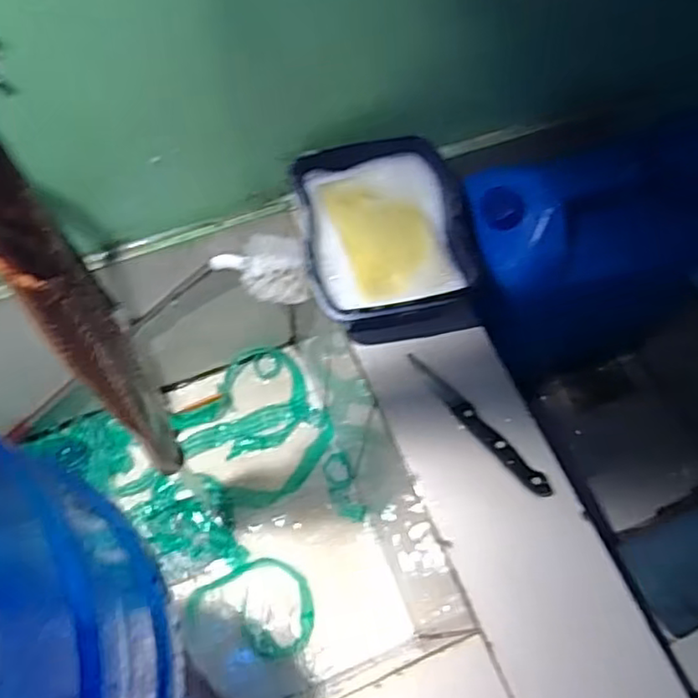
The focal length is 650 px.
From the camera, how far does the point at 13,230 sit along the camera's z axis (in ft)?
0.883

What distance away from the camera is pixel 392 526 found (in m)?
0.935

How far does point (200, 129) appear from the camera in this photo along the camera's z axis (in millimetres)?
657

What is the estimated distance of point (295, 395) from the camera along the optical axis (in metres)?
1.028

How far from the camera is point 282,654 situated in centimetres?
85.3

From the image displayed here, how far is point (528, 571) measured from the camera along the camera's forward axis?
23.64 inches

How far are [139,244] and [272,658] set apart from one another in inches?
21.43

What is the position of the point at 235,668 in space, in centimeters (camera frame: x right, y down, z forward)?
(-14.9, 41.3, 87.1)

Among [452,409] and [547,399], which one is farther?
[547,399]

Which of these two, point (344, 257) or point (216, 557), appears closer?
point (344, 257)

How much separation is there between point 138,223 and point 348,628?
0.604m

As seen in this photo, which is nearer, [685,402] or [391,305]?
[391,305]

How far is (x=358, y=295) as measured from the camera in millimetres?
631

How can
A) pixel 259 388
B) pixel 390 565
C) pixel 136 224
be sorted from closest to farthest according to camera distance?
pixel 136 224
pixel 390 565
pixel 259 388

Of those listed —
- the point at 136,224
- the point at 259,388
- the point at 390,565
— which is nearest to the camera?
the point at 136,224

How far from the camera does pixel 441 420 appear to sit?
634mm

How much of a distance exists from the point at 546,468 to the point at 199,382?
0.573m

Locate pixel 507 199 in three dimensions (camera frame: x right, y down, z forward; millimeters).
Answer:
(164, -156, 665)

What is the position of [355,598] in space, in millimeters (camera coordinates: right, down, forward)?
(7, 341, 921)

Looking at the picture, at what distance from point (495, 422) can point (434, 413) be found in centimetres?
5.8

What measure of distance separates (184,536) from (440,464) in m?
0.485

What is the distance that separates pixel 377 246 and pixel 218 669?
1.996 ft

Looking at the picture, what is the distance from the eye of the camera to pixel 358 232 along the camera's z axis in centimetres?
64.2
